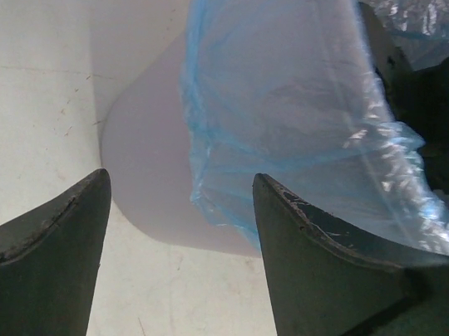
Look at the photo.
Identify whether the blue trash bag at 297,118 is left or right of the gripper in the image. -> right
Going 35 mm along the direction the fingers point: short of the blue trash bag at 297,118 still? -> no
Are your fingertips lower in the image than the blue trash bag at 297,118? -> yes
